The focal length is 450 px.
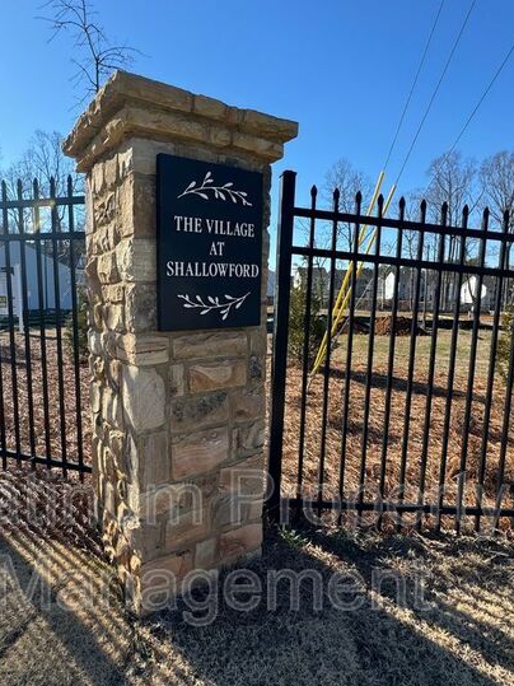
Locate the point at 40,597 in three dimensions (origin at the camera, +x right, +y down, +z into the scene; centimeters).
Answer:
(-115, 134, 227)

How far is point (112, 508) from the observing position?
2537mm

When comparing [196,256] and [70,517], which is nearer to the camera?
[196,256]

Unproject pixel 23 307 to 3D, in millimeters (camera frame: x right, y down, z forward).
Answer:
(-1841, -286, 3325)

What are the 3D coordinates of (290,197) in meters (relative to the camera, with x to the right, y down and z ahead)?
(0.19, -0.88, 2.72)

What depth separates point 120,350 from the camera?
2235 millimetres

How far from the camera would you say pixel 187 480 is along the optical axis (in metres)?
2.30

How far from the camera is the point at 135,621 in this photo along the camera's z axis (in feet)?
7.15

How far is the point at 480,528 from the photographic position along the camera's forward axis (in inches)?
130

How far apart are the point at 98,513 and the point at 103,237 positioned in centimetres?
179

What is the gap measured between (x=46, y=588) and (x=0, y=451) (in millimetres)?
1560

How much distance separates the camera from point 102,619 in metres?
2.17

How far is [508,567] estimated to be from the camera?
291 centimetres

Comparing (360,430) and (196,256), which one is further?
(360,430)

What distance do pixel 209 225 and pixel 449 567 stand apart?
8.05 ft

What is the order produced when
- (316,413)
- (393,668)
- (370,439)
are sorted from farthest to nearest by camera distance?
(316,413)
(370,439)
(393,668)

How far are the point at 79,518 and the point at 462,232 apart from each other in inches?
122

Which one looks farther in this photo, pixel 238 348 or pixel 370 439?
pixel 370 439

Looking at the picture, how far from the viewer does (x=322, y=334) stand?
338 inches

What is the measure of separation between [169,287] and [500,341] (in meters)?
7.46

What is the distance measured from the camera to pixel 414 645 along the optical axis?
220cm

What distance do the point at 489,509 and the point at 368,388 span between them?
1.26 m

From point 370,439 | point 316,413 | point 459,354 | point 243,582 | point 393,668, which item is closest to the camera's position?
point 393,668
